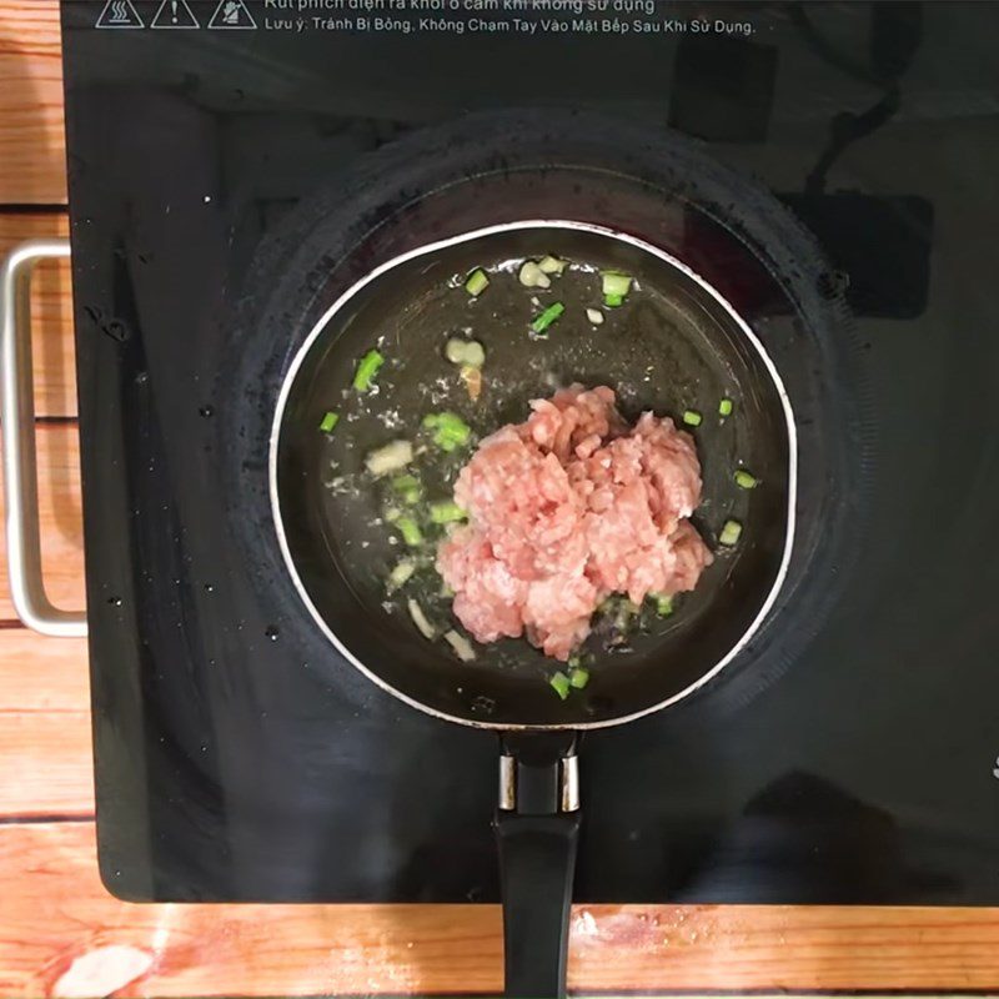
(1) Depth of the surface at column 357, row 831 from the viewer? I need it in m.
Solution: 0.566 m
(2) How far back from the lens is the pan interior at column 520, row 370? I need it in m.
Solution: 0.556 m
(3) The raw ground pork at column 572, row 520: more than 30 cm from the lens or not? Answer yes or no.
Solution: yes
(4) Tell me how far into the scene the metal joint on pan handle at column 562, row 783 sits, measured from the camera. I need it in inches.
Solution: 20.4 in
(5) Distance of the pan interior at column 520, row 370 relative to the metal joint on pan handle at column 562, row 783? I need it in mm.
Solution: 147 mm
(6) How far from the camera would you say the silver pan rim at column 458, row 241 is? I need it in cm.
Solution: 51.6 cm
